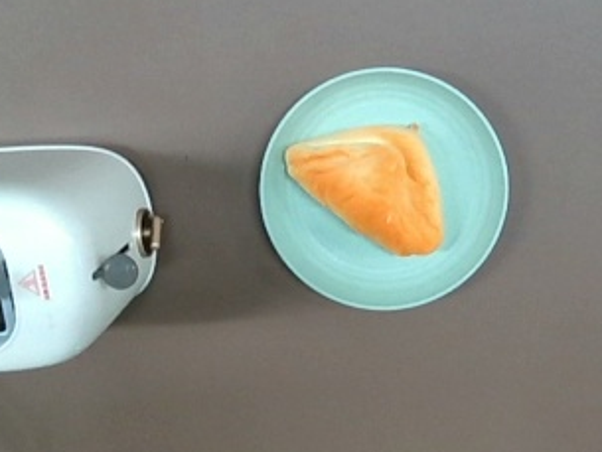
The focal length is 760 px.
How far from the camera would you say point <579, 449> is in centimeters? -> 67.7cm
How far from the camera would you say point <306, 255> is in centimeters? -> 63.9cm
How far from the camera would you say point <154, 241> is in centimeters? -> 61.3cm
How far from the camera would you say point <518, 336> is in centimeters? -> 65.3cm
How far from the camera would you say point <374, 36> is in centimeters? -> 59.8cm
